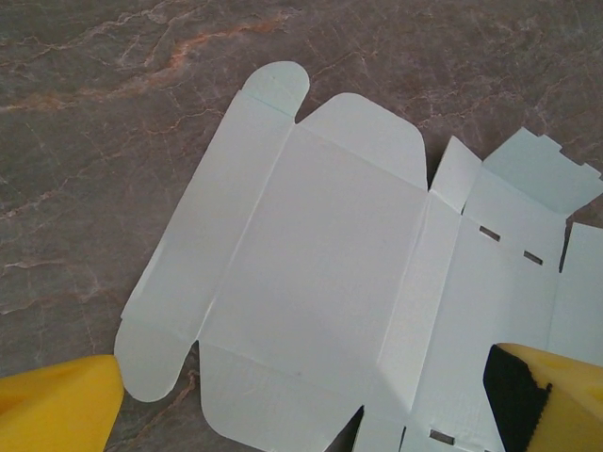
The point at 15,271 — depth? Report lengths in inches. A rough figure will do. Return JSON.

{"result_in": 7}

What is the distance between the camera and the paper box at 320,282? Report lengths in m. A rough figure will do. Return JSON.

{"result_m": 0.22}

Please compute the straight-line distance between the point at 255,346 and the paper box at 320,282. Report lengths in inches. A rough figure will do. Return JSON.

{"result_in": 2}

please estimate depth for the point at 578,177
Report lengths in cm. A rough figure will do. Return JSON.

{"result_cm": 29}

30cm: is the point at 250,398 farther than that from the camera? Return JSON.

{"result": false}

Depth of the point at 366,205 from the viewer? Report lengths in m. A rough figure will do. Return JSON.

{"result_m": 0.24}

